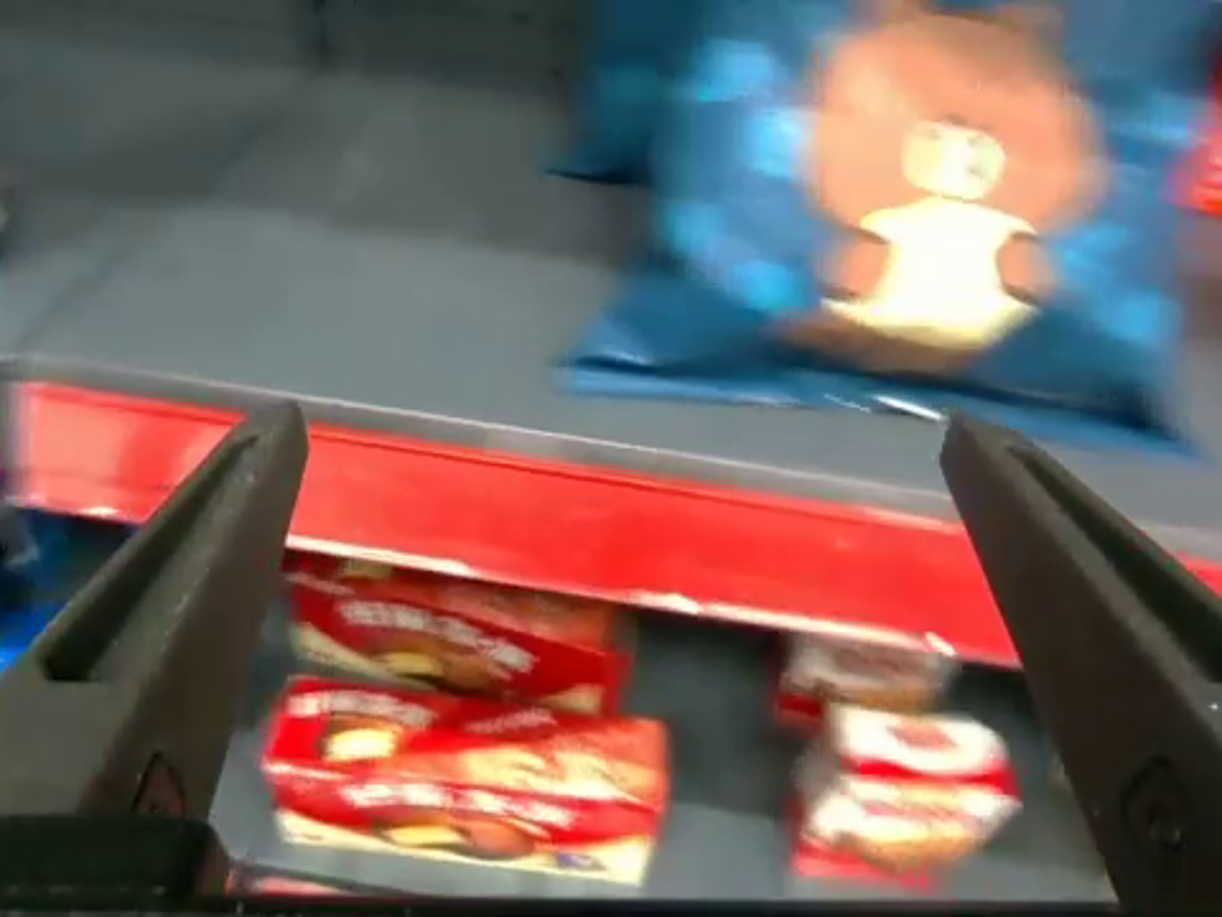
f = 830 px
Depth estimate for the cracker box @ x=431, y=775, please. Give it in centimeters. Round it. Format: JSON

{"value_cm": 50}

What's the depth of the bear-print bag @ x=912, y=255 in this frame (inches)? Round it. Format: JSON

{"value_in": 10}

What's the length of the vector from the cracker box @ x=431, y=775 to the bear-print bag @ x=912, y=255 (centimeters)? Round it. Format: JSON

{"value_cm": 40}

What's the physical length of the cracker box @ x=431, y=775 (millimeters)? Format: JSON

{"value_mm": 244}

